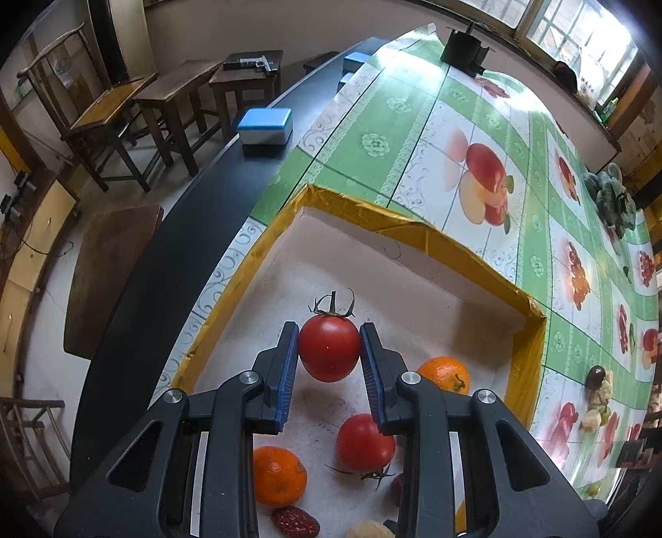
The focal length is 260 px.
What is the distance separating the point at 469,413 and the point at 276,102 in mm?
292

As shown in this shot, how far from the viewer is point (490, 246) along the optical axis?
187 mm

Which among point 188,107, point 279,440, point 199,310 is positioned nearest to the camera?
point 279,440

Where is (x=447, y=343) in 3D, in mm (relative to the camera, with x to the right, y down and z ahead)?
(79, 49, 151)

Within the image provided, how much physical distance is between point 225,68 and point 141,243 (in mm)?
819

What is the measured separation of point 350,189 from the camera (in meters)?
0.167

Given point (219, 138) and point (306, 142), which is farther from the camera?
point (219, 138)

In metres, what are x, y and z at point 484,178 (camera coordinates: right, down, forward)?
(0.142, -0.084, 0.189)

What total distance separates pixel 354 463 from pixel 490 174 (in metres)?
0.250

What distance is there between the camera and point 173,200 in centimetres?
101.7

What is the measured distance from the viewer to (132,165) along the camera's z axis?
32.96 inches

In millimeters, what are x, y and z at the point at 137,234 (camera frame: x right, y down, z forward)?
(-421, -79, 443)

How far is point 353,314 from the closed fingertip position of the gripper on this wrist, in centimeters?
2.4

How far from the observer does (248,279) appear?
0.392 ft

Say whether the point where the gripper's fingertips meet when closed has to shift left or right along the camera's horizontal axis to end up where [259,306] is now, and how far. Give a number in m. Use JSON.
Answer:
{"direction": "left", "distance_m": 0.038}

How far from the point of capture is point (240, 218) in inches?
6.59

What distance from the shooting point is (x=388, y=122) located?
0.179 meters

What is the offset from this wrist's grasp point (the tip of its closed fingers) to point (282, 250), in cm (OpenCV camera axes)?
(-2.7, -4.7, 1.9)

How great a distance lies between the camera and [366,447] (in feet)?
0.327

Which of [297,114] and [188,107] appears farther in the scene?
[188,107]

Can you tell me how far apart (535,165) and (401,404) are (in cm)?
33.7

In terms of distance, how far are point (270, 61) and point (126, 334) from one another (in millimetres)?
1087

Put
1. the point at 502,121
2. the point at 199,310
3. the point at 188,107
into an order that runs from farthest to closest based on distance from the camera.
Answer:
the point at 188,107 > the point at 502,121 > the point at 199,310

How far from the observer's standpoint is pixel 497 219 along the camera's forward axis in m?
0.191

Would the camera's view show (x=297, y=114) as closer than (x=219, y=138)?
Yes

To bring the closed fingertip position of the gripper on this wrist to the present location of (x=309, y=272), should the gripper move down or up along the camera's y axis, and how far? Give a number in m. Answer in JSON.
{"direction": "up", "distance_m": 0.033}

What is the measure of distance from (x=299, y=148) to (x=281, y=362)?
0.451 ft
